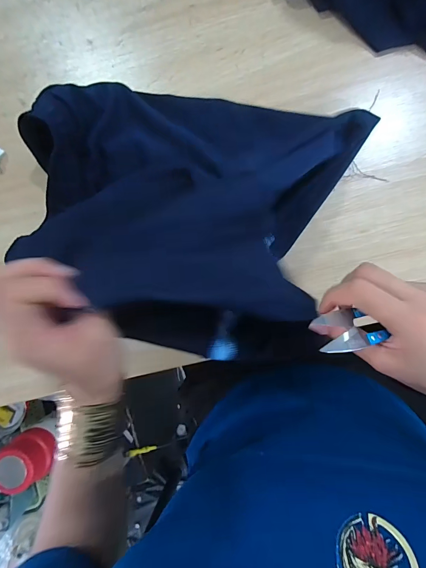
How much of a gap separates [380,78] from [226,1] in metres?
0.217

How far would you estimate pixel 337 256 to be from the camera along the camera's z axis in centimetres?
36.3

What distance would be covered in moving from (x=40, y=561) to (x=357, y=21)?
0.608m

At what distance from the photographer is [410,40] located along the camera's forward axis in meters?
0.326

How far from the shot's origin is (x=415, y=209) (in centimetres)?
34.7

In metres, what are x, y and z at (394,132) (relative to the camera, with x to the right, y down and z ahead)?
(0.220, -0.184, 0.342)

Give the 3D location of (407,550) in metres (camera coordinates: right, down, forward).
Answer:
(0.096, 0.130, 0.154)

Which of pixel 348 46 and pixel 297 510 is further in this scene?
pixel 348 46

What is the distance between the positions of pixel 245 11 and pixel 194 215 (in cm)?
29.3

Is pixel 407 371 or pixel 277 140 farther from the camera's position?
pixel 277 140

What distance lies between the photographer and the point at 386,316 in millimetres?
197

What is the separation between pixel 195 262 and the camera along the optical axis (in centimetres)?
28.6

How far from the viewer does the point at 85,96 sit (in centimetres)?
36.1

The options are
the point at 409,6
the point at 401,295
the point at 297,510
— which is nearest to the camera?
the point at 297,510

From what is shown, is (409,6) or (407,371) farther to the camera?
(409,6)

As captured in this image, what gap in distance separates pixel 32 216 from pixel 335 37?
0.447 metres

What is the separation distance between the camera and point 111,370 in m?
0.246

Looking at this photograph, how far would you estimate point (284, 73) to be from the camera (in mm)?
361

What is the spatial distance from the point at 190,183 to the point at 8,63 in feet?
1.095

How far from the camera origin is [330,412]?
30.3 centimetres

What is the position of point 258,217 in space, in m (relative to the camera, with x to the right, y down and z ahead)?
(0.047, -0.069, 0.303)

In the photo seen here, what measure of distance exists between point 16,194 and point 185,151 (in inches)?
9.61

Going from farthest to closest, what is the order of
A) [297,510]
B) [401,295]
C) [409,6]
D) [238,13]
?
[238,13]
[409,6]
[401,295]
[297,510]
